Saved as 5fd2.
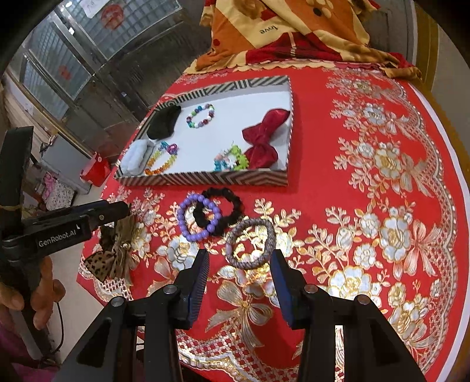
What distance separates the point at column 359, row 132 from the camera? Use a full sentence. The point at column 359, row 132 lies at roughly 21.5 centimeters from the camera.
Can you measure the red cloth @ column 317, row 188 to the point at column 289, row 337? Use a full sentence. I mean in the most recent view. From the red cloth @ column 317, row 188 to the point at column 289, row 337 it is 17.4 centimeters.
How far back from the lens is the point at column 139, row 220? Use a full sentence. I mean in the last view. The point at column 139, row 220 appears at a camera distance of 27.8 centimeters.
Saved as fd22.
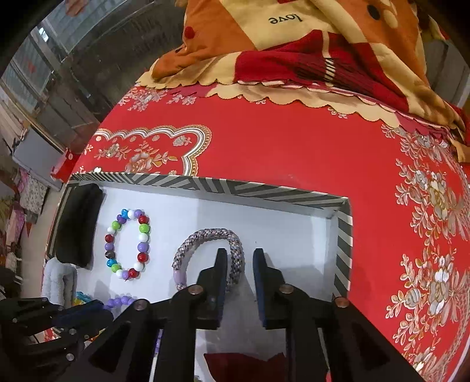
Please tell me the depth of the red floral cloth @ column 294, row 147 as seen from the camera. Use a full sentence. The camera sees the red floral cloth @ column 294, row 147 at a depth of 16.6 centimeters.
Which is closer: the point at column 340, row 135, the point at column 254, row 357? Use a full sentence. Comparing how far the point at column 340, row 135 and the point at column 254, row 357 are from the camera, the nearer is the point at column 254, row 357.
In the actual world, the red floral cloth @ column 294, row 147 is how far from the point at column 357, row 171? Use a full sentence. The estimated distance from the point at column 357, row 171 to the red floral cloth @ column 294, row 147 is 6.8 centimeters.
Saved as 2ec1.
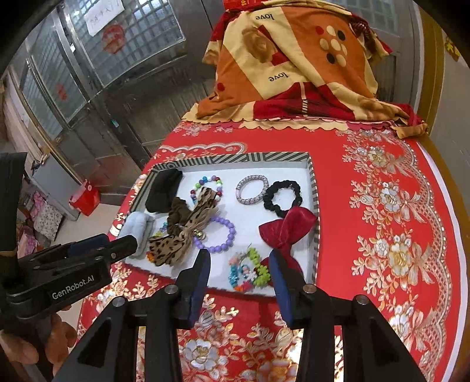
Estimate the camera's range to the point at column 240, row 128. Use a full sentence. Along the camera's viewing axis, the point at column 240, row 128 is 43.6 centimeters out.
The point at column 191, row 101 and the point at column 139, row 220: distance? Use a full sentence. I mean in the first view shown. The vector from the point at column 191, row 101 to the point at column 139, row 220 has a length of 29.0 centimeters.
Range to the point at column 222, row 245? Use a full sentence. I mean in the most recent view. The camera is separated from the point at column 222, row 245 by 25.7 centimeters.
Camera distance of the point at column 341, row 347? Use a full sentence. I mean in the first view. The distance from the camera to the point at column 341, row 347 comes out to 12.2 centimeters.
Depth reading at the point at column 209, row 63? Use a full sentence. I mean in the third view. The image puts the point at column 209, row 63 at a depth of 51.3 centimeters.
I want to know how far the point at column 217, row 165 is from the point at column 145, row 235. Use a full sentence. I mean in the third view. From the point at column 217, row 165 to the point at column 145, row 235 it is 19.1 centimeters.
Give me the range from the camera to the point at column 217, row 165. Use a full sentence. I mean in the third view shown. The camera depth at the point at column 217, row 165 is 34.9 centimeters.
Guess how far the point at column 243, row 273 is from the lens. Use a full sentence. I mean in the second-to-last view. Relative to the camera, the point at column 243, row 273 sits at a depth of 12.9 centimeters.
